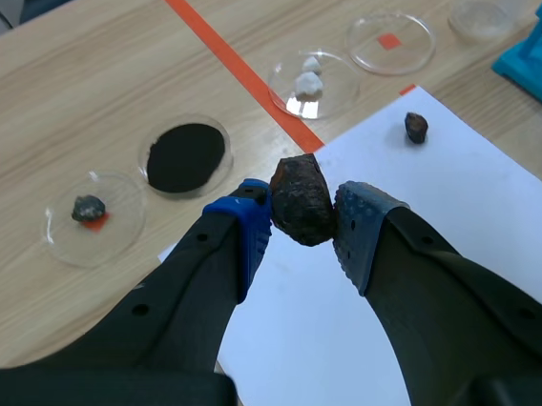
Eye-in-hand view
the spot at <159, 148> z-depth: 36.7 cm
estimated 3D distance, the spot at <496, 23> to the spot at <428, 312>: 43.5 cm
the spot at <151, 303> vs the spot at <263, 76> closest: the spot at <151, 303>
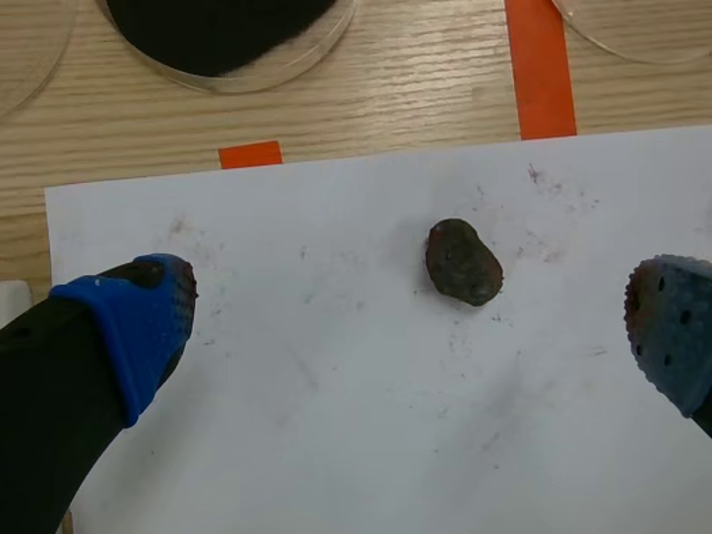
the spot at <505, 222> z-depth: 18.2 cm
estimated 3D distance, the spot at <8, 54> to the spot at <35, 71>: 1.0 cm
